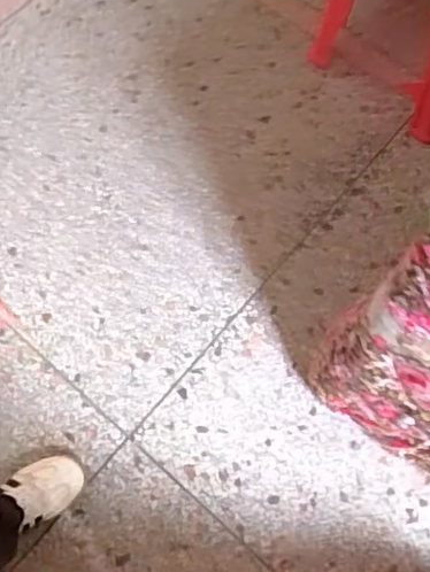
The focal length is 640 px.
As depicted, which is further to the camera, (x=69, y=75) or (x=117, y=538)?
(x=69, y=75)

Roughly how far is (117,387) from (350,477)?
1.434 ft

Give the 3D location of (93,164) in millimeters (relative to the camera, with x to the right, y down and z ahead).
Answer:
(-255, -257, 1351)

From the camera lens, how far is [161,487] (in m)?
1.130

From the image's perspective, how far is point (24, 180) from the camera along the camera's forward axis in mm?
1341

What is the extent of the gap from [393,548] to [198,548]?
322 millimetres

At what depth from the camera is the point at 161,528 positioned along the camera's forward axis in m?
1.105

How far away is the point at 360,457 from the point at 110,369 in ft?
1.546

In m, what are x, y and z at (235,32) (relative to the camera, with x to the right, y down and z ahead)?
(0.048, -0.607, 1.490)

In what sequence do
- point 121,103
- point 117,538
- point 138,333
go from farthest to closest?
point 121,103
point 138,333
point 117,538

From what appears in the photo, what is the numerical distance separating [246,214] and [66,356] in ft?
1.462

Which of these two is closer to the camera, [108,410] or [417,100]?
[108,410]

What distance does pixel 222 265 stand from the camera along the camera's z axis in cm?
126.5

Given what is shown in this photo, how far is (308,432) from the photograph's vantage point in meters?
1.152

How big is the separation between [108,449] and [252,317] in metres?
0.347

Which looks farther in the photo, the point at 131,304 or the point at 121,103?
the point at 121,103

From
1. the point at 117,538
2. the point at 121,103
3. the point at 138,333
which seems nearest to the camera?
the point at 117,538

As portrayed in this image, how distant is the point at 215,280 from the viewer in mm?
1254

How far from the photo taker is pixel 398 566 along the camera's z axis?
107.7 centimetres

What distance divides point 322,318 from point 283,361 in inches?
4.39

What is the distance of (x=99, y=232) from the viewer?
1296mm

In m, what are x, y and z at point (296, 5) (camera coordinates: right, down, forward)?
(0.194, -0.675, 1.484)

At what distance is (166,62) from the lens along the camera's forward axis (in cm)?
145.7
